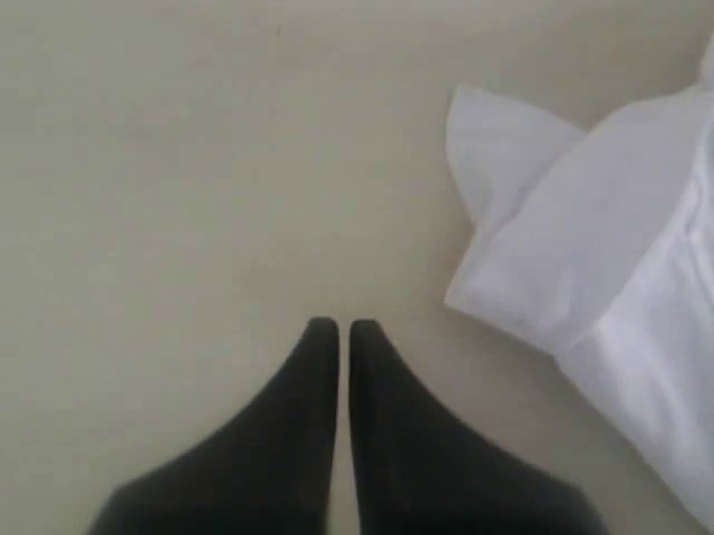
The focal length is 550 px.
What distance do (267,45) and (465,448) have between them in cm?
16.4

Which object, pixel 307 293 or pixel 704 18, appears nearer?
pixel 307 293

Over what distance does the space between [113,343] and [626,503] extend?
0.163 metres

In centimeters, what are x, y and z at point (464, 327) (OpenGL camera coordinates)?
(3.6, -2.7, -17.8)

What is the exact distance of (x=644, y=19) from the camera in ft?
0.723

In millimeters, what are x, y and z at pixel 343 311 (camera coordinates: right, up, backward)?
(-4, -22, -175)

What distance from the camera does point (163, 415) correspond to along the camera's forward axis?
160mm

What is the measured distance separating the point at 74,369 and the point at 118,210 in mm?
49

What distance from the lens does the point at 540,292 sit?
0.595ft

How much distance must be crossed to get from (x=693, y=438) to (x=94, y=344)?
185 mm

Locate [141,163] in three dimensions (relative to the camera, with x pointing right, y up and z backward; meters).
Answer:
(-0.068, 0.025, -0.176)

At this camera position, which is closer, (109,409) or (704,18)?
(109,409)

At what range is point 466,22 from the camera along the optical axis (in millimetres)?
208

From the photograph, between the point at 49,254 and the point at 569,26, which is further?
the point at 569,26

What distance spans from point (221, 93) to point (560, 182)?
0.121m

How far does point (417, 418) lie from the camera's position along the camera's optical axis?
7.4 centimetres

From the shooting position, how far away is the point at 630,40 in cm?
21.7

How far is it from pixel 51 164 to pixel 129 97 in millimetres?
32

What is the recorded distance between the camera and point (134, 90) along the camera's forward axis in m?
0.181

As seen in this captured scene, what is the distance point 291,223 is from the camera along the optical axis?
0.587 feet

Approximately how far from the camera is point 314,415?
0.076 m
